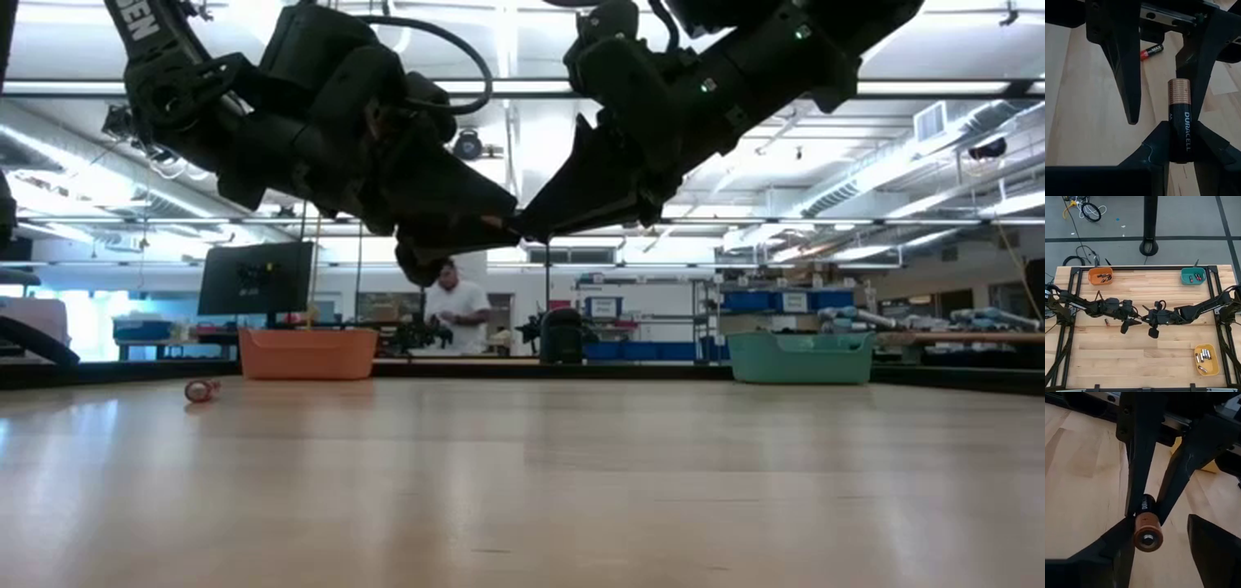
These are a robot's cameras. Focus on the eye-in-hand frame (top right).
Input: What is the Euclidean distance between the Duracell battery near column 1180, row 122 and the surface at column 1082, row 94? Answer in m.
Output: about 0.216 metres
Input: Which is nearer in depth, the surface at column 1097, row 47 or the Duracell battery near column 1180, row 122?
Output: the Duracell battery near column 1180, row 122
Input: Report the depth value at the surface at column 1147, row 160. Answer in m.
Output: about 0.060 metres
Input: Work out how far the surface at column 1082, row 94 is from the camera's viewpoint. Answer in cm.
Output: about 28.0 centimetres
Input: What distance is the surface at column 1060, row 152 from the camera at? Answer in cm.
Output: about 22.6 centimetres
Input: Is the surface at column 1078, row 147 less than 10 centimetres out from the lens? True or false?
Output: false
